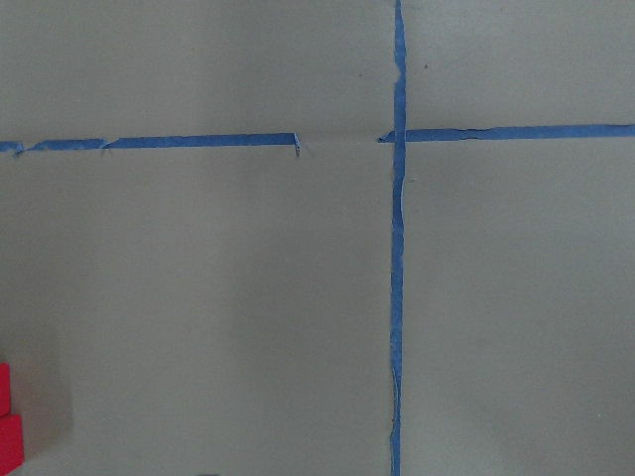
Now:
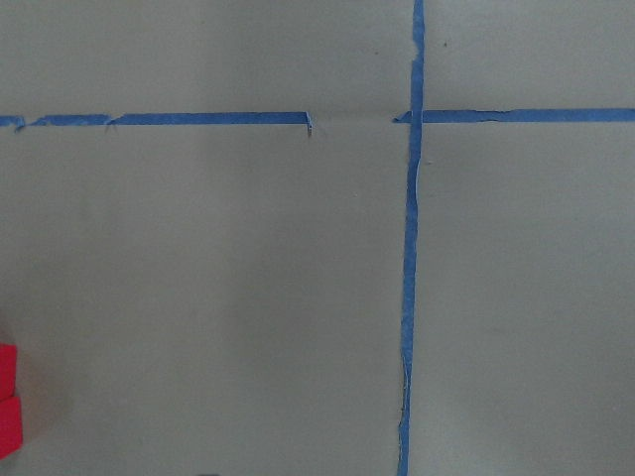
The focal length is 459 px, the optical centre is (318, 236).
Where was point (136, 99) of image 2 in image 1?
[130, 124]
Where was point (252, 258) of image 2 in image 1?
[245, 275]
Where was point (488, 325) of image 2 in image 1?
[474, 336]
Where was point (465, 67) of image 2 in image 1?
[446, 88]
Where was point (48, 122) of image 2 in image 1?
[45, 147]
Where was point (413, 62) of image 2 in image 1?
[395, 84]
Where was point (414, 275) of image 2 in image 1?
[401, 288]
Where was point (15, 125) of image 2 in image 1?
[14, 150]
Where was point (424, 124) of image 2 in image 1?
[407, 143]
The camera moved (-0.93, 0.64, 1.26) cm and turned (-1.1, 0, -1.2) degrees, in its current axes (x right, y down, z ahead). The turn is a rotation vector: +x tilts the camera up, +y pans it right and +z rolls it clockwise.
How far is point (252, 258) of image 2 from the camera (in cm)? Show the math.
In image 1: (245, 275)
Lens distortion: small
With the camera's turn undone = (245, 275) rotated by (1.1, 0, 1.2) degrees = (244, 265)
Disparity in x = 244 - 252 = -8 px, too small to triangulate
Estimated depth ~ 39.8 cm
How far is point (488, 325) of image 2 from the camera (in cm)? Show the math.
In image 1: (474, 336)
Lens distortion: small
With the camera's turn undone = (474, 336) rotated by (1.1, 0, 1.2) degrees = (471, 330)
Disparity in x = 471 - 488 = -17 px
Pixels from centre = 471 - 318 = 153 px
Depth = (focal length * move right - pixels from centre * move ahead) / disparity = (459 * (-0.93) - 153 * 1.26) / (-17) = (-426.87 - 192.78) / (-17) = -619.65 / (-17) = 36.4 cm
